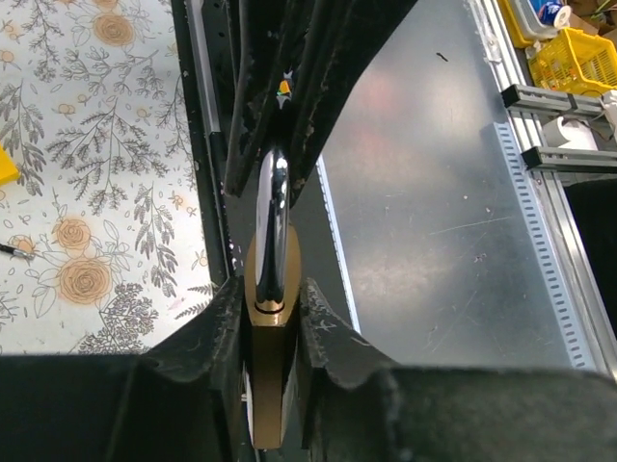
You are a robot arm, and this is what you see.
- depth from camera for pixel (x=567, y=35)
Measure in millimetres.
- Around 2376 millimetres
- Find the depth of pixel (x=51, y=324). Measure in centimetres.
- Around 31.1 centimetres
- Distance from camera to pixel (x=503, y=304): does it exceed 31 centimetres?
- Yes
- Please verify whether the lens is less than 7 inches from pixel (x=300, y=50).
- Yes
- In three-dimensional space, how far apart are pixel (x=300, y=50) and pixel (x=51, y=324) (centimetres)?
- Around 32.4 centimetres
